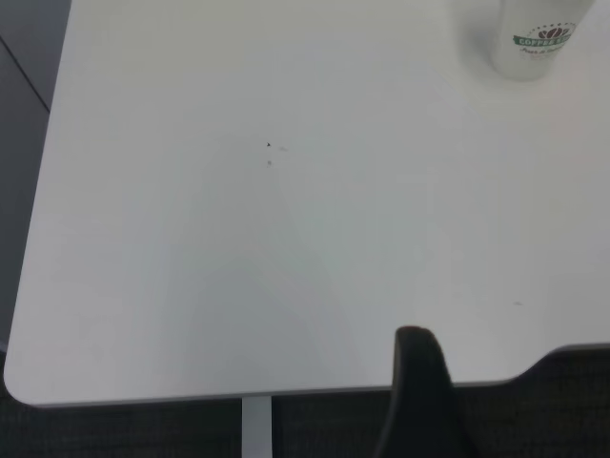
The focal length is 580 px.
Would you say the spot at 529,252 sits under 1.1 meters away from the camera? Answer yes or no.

Yes

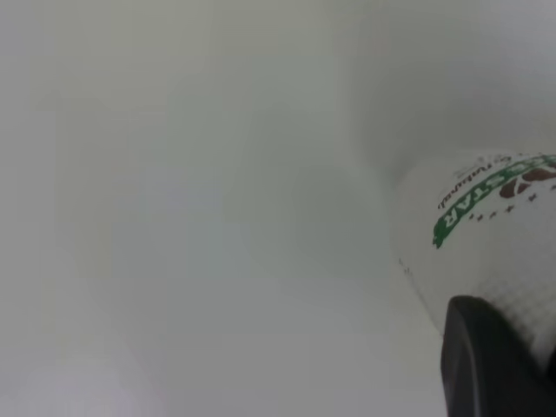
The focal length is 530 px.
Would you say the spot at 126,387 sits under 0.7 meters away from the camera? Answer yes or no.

Yes

